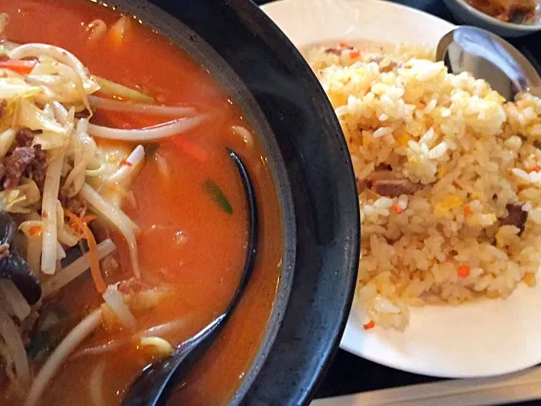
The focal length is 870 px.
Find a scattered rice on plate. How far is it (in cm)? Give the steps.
Pixel: (442, 180)
Edge pixels: (370, 43), (503, 295)
Apparent span = √((503 − 370)² + (295 − 43)²) = 285 px
Actual span ≈ 14.7 cm
Depth = focal length × actual span ÷ apparent span = 870 × 14.7 ÷ 285 = 44.9 cm
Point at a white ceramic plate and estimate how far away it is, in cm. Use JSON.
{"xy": [487, 318], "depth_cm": 40.7}
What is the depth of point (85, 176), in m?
0.363
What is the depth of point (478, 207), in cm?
43.9
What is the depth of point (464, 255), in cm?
42.7
